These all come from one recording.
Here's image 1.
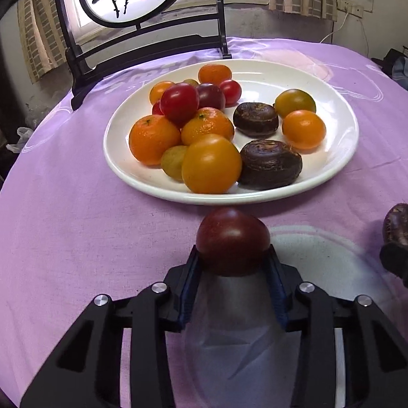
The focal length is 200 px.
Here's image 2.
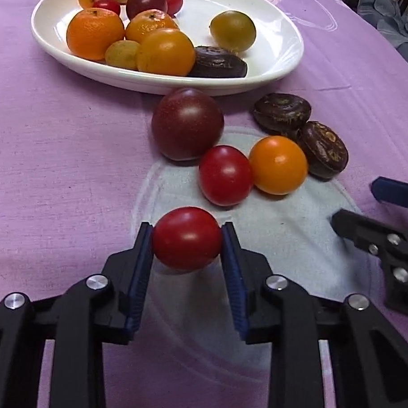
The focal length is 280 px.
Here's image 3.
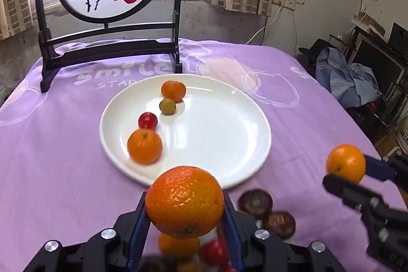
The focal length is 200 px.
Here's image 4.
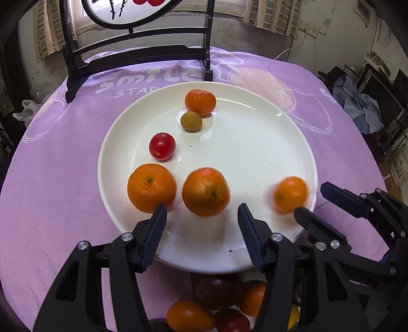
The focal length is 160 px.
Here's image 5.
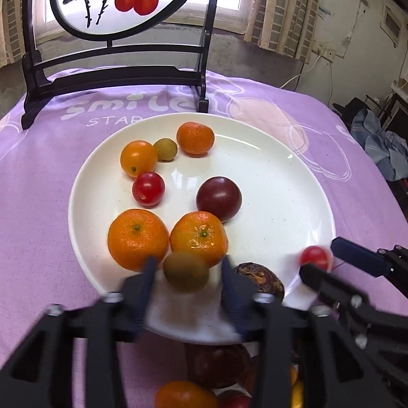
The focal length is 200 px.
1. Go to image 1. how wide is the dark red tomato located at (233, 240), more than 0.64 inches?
Yes
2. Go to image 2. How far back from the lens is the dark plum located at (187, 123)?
Estimated at 5.6 inches.
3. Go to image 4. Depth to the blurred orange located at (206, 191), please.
The camera is 4.7 inches from the blurred orange located at (206, 191).
